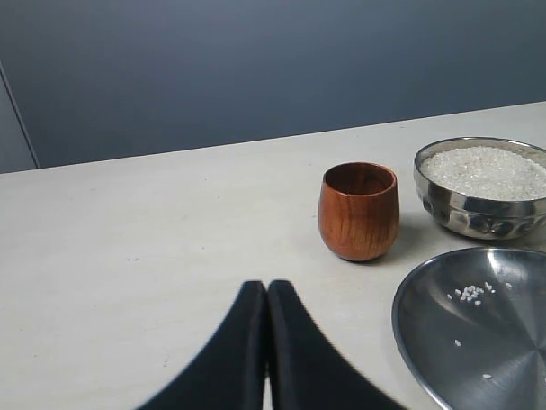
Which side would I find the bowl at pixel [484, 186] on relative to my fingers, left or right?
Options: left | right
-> right
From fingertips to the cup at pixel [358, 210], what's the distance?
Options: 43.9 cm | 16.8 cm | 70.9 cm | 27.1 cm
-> 27.1 cm
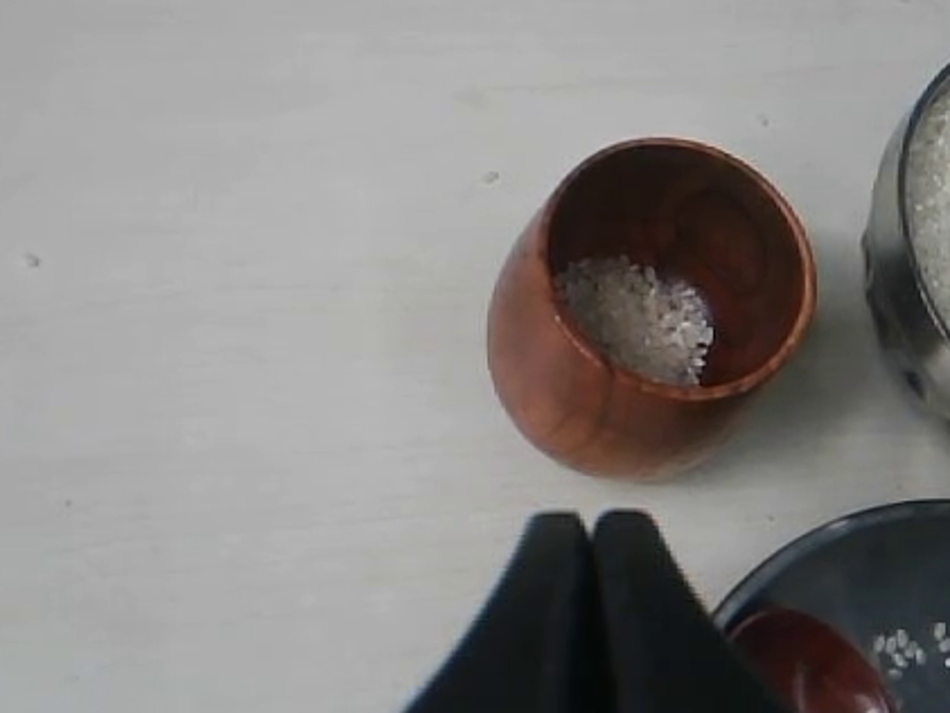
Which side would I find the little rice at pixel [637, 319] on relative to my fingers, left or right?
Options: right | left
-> right
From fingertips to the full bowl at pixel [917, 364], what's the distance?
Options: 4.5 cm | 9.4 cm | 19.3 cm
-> 19.3 cm
